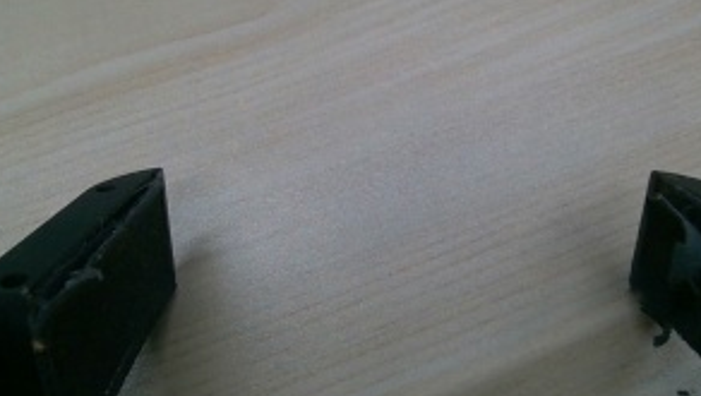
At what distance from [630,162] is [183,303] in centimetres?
9.7

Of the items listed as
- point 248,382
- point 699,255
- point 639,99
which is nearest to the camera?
point 699,255

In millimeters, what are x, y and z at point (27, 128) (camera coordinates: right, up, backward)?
(-74, 16, -118)

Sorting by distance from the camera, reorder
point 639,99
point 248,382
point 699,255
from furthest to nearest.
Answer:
point 639,99, point 248,382, point 699,255

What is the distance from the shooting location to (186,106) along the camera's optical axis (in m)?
0.120

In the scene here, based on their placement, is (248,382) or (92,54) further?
(92,54)

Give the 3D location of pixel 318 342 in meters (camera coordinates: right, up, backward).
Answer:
(-0.006, -0.027, -0.099)

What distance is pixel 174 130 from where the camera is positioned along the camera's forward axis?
11.7cm

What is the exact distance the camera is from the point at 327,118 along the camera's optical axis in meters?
0.118

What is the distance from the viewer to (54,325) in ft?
0.201

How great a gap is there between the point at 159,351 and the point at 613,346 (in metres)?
0.084

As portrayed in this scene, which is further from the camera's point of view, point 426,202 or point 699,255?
point 426,202

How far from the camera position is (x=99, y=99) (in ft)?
0.396

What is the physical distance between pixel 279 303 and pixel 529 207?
0.178 feet

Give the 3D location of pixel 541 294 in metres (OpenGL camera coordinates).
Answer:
(0.037, -0.018, -0.101)

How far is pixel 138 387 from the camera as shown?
0.316 feet

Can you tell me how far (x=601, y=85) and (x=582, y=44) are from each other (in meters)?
0.012

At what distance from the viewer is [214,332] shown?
0.100 metres

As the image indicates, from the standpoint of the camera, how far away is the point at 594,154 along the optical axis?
0.368 feet

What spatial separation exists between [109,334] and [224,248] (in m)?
0.035

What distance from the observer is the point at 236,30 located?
128 mm

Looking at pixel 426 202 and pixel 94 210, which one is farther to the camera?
pixel 426 202
